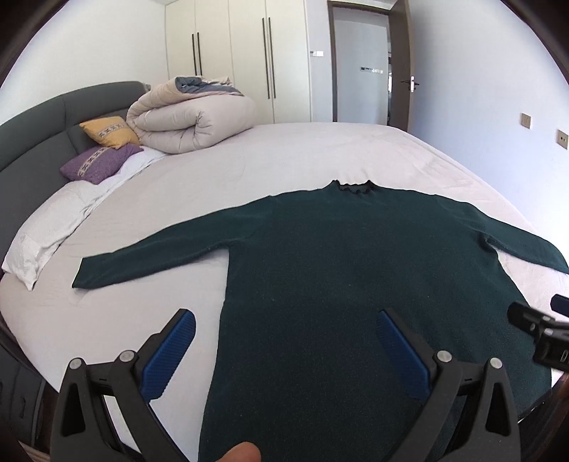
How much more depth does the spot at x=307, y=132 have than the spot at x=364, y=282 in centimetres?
78.0 centimetres.
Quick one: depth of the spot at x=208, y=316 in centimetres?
23.7 centimetres.
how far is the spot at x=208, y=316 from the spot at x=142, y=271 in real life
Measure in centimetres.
15.3 centimetres.
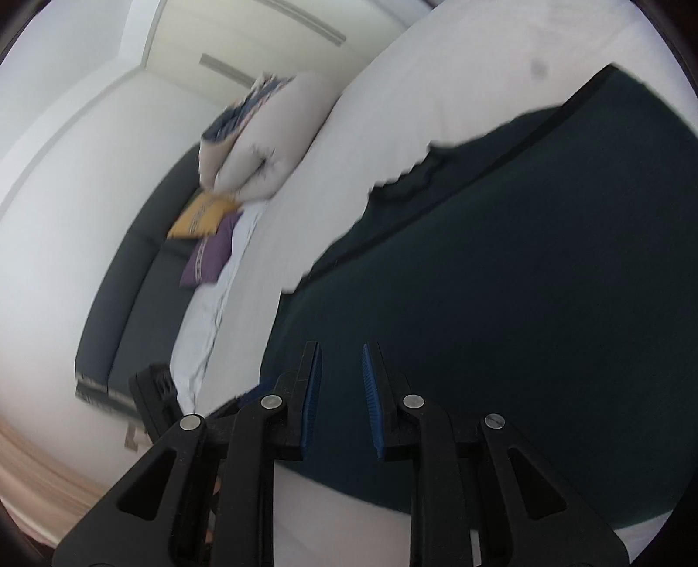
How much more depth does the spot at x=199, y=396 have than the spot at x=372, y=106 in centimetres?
34.3 centimetres.
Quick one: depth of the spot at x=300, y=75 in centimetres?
105.1 centimetres.
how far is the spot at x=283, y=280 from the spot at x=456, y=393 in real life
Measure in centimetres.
43.6 centimetres.
